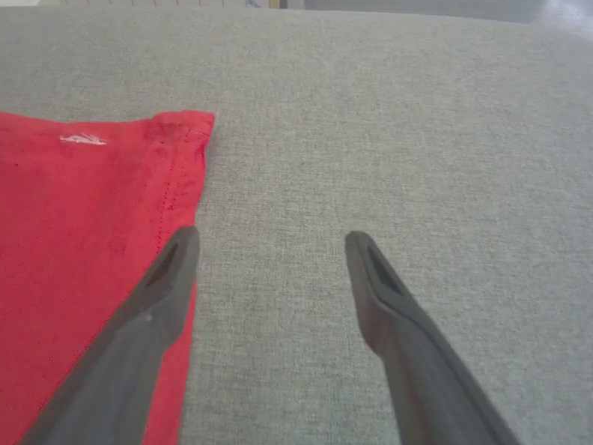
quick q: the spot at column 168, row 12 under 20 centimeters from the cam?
nope

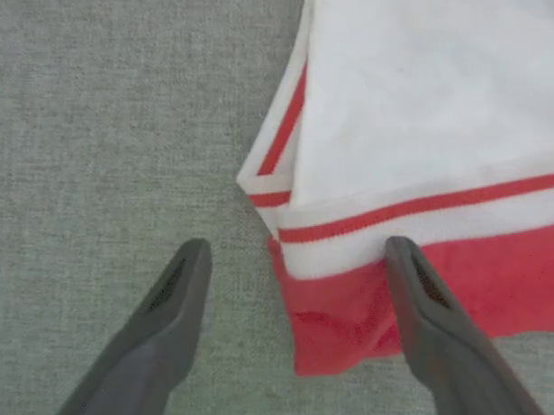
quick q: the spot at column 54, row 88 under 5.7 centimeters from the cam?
nope

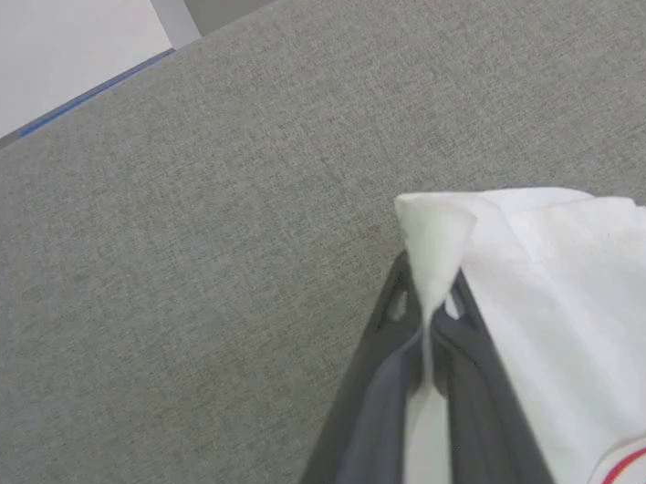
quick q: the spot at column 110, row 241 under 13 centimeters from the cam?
nope

